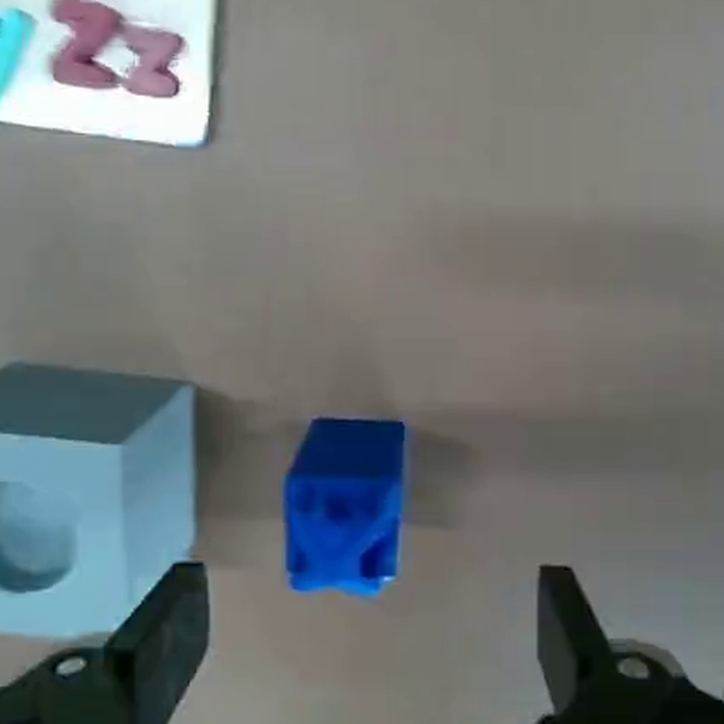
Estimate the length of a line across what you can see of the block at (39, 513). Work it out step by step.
Physical span ≈ 12.1 cm
Edge pixels: (39, 366), (39, 636)
Span in the image = 636 - 366 = 270 px
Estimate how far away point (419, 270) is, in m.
0.303
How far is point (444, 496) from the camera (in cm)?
33.4
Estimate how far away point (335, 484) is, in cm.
26.3
